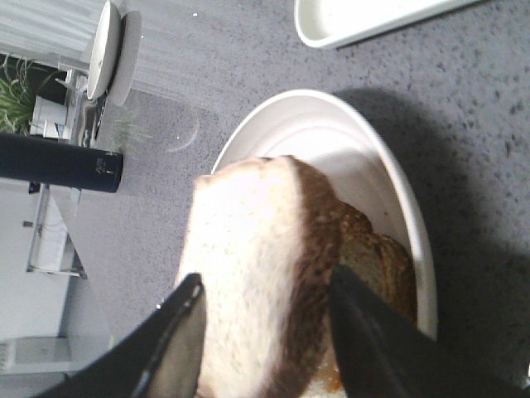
[request] Say how far the tool tip is from the bread at <262, 245>.
a) 4.3 cm
b) 7.5 cm
c) 2.4 cm
d) 13.2 cm
[reply] a
